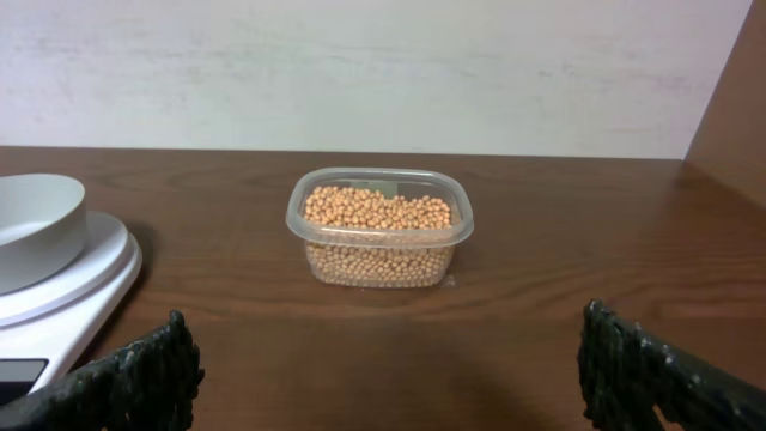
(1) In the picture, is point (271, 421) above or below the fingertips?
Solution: Below.
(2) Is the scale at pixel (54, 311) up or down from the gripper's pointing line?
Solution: Down.
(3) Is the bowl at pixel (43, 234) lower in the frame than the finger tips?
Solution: No.
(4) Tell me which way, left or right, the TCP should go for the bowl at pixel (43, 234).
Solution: Left.
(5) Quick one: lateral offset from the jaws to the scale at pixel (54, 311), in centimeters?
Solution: Left: 24.3 centimeters.
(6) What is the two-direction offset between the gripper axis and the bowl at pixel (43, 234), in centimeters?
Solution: Left: 23.8 centimeters, down: 5.5 centimeters.
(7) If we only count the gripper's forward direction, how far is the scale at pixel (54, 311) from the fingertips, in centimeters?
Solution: About 15.6 centimeters.
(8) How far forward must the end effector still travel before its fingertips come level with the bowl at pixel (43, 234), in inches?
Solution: About 6.6 inches.
